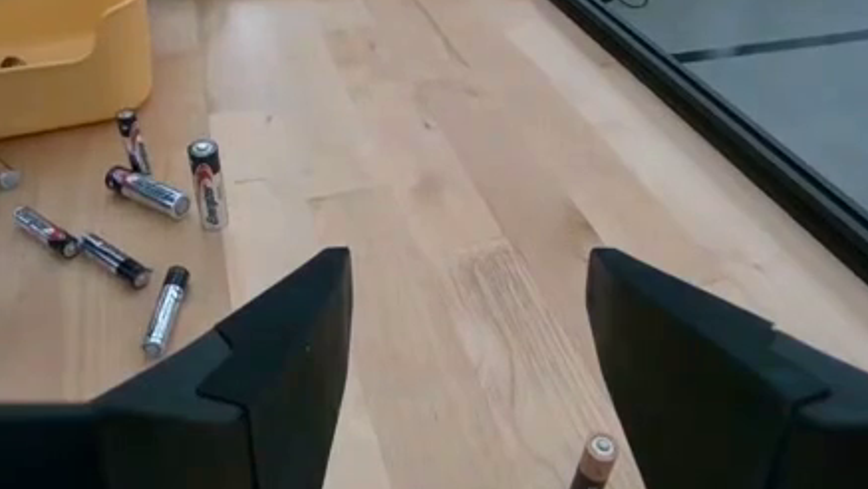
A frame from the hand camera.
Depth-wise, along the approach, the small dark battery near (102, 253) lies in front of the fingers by 7.0 inches.
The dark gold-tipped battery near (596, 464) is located 5.4 inches from the end effector's fingertips.
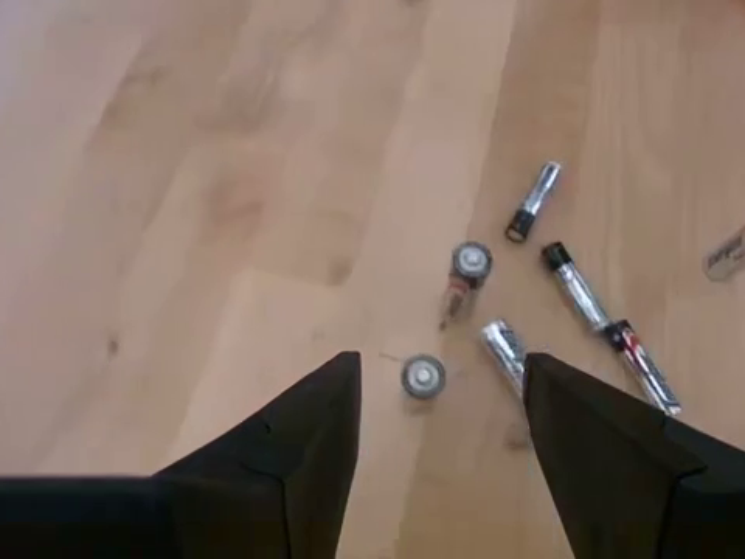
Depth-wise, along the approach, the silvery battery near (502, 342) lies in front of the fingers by 3.2 inches.
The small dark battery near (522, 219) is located 4.9 inches from the end effector's fingertips.
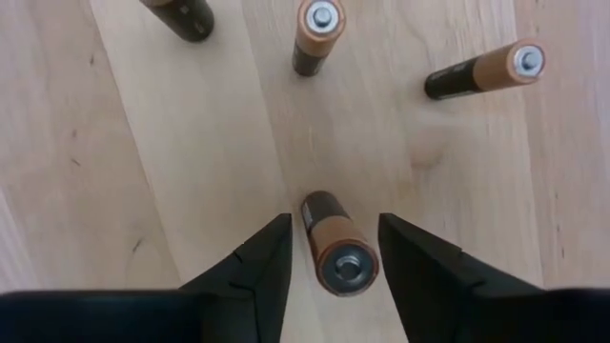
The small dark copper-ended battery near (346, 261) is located 1.4 inches from the end effector's fingertips.
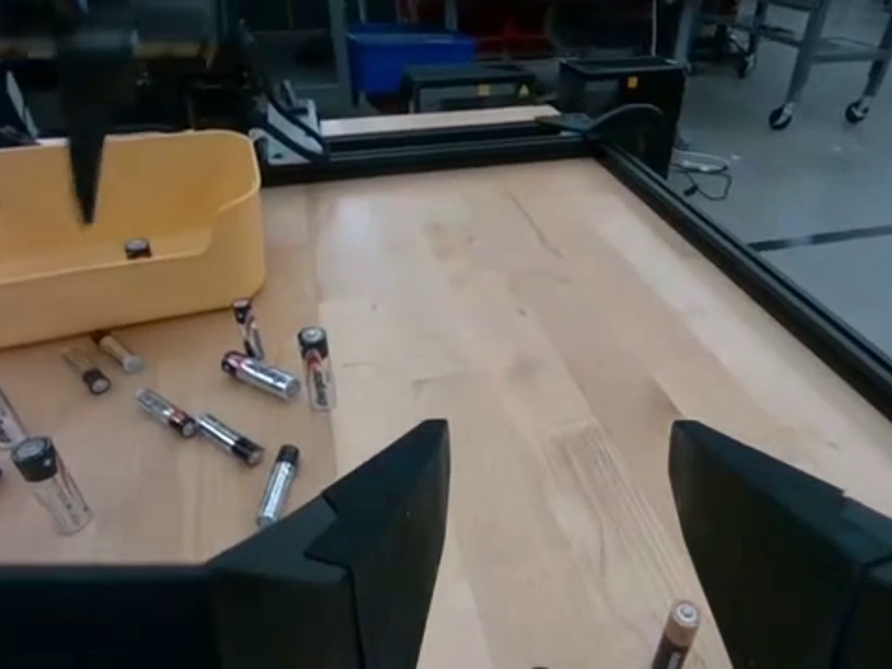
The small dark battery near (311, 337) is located 9.2 inches from the end effector's fingertips.
